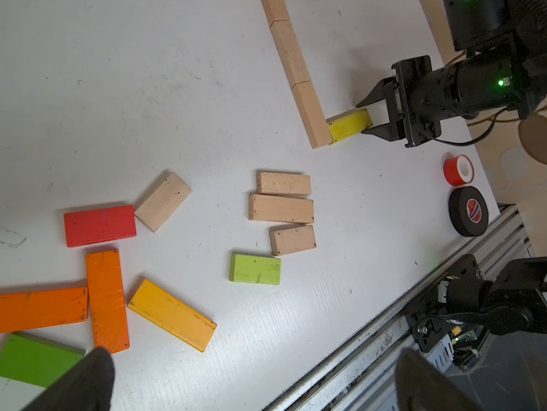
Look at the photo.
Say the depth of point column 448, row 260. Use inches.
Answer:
Roughly 20.4 in.
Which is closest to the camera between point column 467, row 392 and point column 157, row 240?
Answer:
Point column 157, row 240.
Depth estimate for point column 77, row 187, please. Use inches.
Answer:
Roughly 10.6 in.
